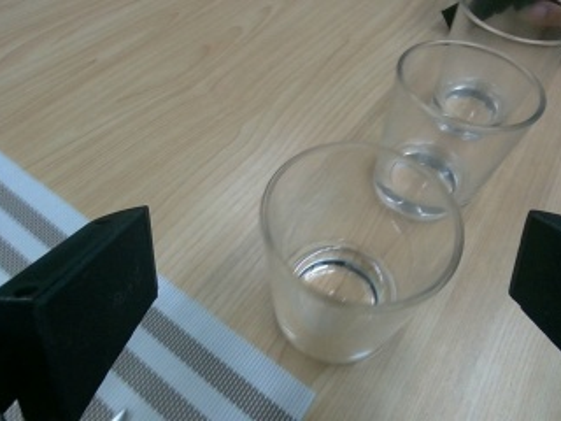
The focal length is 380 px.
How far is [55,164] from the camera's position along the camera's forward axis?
0.262 m

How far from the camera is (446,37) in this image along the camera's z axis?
0.363 metres

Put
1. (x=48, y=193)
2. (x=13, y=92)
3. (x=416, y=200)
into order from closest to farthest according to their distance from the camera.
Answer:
(x=416, y=200) < (x=48, y=193) < (x=13, y=92)

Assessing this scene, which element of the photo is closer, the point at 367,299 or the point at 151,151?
the point at 367,299

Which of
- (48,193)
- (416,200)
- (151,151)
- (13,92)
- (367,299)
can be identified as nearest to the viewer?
(416,200)

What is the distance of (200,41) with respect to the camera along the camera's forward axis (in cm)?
35.1

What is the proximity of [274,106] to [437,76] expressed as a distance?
0.411 ft

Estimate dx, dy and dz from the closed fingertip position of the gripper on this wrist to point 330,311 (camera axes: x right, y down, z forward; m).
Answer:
(0.002, 0.026, 0.014)

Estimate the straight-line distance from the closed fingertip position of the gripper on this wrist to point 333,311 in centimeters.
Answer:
2.9

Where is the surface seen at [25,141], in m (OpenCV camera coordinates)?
(-0.179, -0.049, 0.275)

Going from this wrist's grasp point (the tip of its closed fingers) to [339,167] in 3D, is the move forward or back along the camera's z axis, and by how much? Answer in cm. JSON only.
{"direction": "forward", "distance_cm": 5.1}

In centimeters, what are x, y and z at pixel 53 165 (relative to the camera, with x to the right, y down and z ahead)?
(-15.2, -3.0, 26.2)

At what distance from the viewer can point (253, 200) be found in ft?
0.806

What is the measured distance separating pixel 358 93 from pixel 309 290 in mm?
228

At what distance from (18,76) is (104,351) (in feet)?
1.090

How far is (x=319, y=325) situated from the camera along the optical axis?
0.142 metres

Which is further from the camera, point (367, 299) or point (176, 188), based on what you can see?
point (176, 188)

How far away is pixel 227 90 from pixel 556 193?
0.836 ft

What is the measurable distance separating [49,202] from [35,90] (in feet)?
0.400

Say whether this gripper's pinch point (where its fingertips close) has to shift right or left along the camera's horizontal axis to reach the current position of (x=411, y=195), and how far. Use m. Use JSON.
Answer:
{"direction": "right", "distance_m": 0.040}

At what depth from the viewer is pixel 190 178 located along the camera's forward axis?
10.07 inches

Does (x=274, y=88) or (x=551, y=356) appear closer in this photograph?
(x=551, y=356)

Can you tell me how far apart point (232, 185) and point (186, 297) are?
8.1cm

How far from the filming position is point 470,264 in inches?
8.65

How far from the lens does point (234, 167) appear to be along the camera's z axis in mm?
262

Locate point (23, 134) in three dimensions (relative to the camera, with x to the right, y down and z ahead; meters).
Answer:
(-0.183, -0.055, 0.279)

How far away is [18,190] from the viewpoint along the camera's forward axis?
0.248 meters
